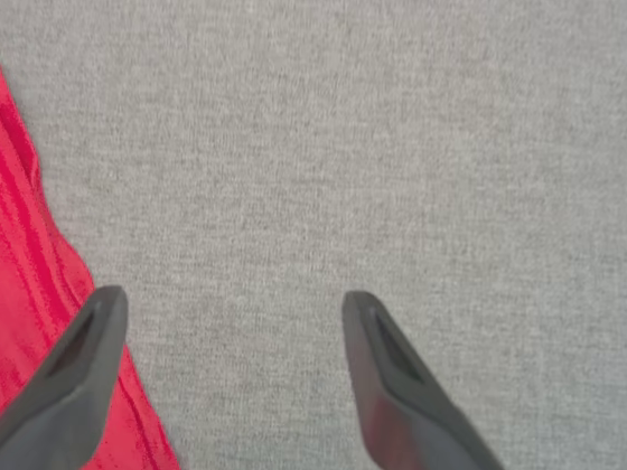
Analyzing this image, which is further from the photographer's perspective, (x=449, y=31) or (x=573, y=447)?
(x=449, y=31)

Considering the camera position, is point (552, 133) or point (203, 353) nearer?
point (203, 353)

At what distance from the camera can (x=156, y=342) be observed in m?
0.181

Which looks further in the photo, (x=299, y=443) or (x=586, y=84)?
(x=586, y=84)

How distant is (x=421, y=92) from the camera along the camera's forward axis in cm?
20.9

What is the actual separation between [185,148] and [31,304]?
77 millimetres

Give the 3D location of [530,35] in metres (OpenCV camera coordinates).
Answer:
(0.078, -0.073, 0.221)

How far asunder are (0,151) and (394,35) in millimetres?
150

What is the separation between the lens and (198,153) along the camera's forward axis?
0.194m

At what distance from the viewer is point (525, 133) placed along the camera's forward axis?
0.210 m

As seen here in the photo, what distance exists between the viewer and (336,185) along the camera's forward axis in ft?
0.647

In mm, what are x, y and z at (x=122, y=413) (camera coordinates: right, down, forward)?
(-61, 58, 170)

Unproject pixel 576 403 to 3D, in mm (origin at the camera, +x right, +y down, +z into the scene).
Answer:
(82, 54, 190)

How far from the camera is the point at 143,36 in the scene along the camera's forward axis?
20.2 cm

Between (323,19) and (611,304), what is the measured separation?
140 millimetres

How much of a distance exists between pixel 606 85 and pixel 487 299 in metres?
0.092

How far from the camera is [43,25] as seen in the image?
198mm

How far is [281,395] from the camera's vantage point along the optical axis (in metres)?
0.182

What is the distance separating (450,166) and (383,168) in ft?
0.076

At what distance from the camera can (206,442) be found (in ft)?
0.579

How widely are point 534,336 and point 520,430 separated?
3.0 centimetres
